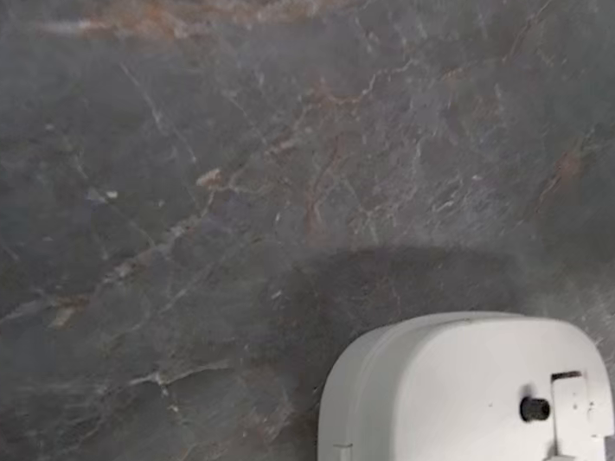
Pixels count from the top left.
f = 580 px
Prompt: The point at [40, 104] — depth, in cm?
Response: 15.0 centimetres

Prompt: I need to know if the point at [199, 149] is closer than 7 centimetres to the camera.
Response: no

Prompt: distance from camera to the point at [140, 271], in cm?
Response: 15.2 centimetres

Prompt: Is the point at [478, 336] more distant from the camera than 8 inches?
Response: no

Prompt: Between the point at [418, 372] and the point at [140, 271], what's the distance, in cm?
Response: 7.1 centimetres

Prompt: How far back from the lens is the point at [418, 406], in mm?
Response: 135 millimetres

